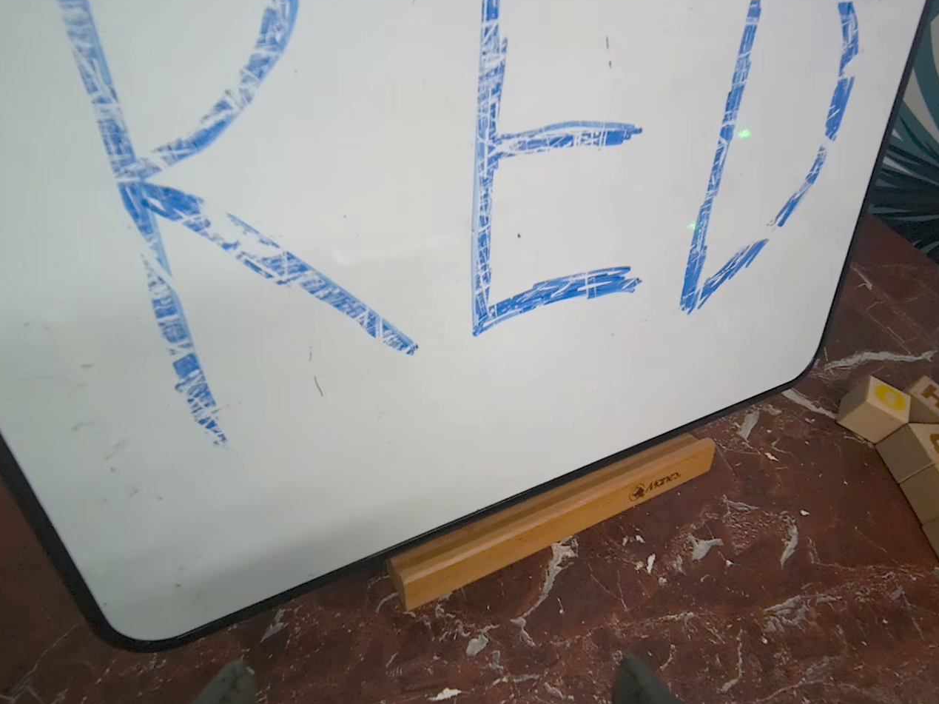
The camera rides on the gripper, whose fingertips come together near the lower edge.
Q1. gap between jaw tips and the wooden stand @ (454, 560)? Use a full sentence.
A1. The gap from the gripper tips to the wooden stand is around 13.3cm.

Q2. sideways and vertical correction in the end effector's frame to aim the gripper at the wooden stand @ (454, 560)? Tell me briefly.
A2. It's 1.0cm right and 7.6cm down.

